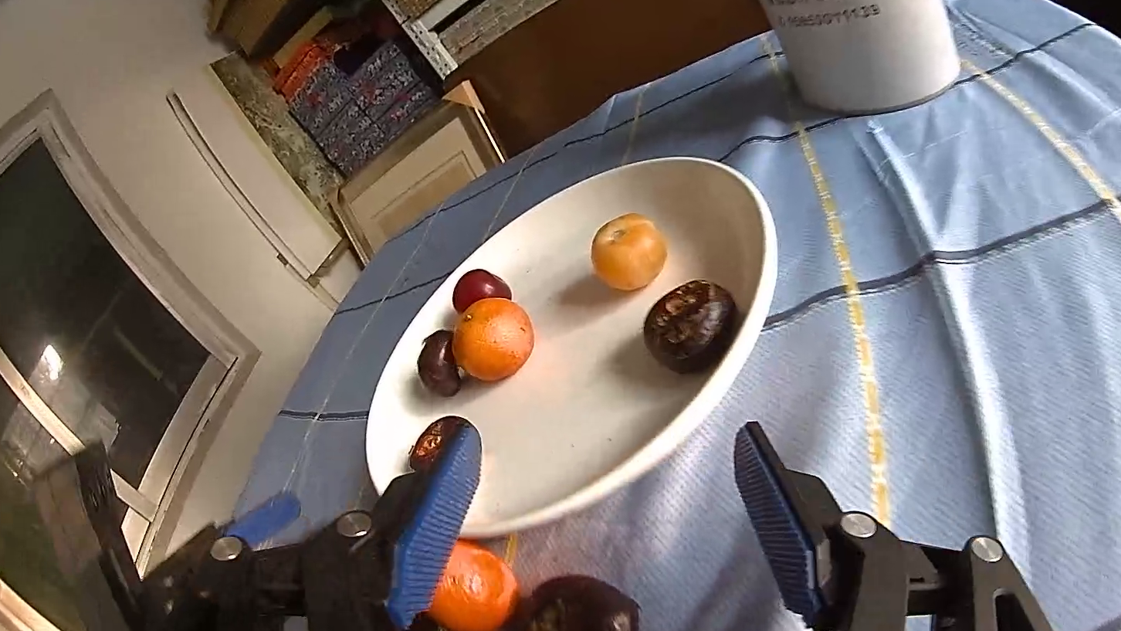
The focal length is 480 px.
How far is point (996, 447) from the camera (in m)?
0.111
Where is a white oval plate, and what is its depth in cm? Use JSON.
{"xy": [590, 412], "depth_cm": 21.5}
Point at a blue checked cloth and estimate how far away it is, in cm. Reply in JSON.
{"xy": [990, 345], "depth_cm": 13.4}
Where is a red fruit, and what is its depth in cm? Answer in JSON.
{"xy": [466, 286], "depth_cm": 29.7}
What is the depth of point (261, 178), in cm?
116.3
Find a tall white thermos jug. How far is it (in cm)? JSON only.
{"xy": [839, 22], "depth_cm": 23.5}
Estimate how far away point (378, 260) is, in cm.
64.5
